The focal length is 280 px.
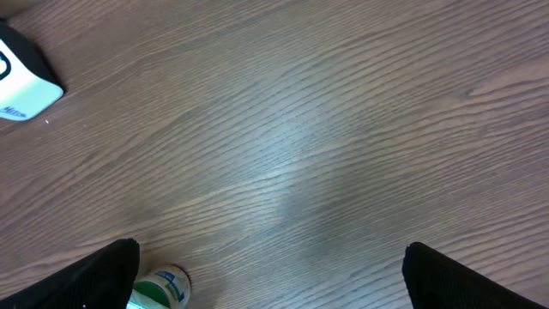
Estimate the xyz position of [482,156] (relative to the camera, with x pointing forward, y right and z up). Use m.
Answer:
(0.346, 0.264, -0.004)

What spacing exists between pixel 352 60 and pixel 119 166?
1.187 feet

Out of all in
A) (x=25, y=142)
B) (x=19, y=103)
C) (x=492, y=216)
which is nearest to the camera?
(x=492, y=216)

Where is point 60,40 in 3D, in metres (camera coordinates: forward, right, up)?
(0.423, -0.325, 0.173)

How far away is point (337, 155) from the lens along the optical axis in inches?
14.47

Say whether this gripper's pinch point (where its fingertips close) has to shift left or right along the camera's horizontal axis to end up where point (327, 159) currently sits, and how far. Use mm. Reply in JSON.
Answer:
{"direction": "right", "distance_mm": 73}

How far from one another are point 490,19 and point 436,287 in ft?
1.36

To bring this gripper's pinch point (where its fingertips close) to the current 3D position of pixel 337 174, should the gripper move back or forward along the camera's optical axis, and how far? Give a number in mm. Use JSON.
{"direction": "forward", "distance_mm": 272}

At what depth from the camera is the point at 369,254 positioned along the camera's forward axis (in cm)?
35.9

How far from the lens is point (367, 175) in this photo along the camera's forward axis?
0.36 meters

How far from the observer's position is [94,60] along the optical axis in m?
0.41

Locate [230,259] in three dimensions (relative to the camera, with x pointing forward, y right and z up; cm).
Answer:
(38.1, -5.7, -14.6)

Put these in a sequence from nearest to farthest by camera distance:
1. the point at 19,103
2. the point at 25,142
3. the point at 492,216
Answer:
the point at 492,216, the point at 19,103, the point at 25,142

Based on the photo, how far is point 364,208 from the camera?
0.36m

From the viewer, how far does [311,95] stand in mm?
374

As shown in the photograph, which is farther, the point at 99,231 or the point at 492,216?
the point at 99,231

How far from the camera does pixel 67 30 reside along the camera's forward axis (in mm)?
422

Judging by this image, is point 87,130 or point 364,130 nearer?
point 364,130

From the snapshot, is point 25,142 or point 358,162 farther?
point 25,142

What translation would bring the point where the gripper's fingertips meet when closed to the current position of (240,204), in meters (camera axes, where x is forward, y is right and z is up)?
(0.287, -0.043, -0.035)

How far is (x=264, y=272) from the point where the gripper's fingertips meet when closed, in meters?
0.31

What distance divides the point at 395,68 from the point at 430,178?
14.9 cm

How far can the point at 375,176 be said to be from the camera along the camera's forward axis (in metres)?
0.36

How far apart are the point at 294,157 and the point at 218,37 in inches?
7.91

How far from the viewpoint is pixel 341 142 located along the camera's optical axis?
1.205ft

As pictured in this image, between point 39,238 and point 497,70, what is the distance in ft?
2.24

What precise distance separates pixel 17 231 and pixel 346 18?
0.58 meters
